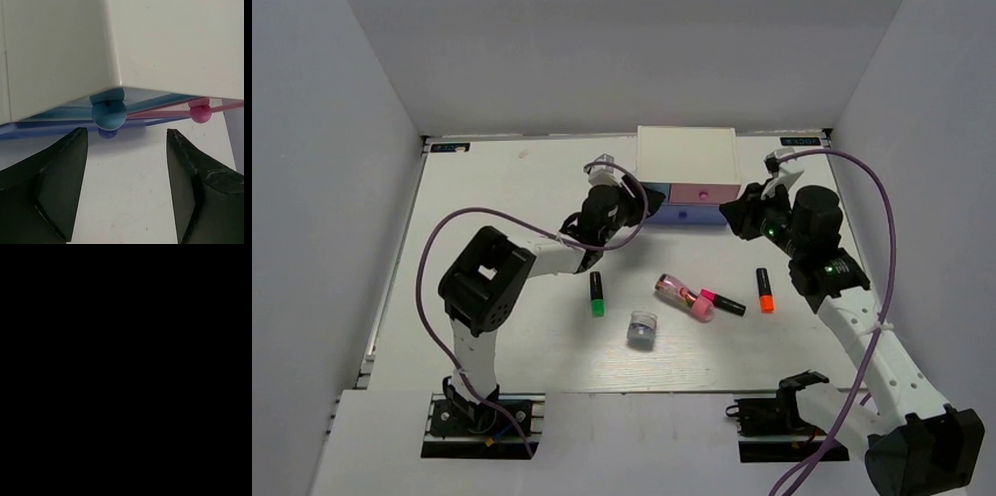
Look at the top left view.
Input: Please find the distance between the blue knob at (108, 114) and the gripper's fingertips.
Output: Estimated at 18 millimeters.
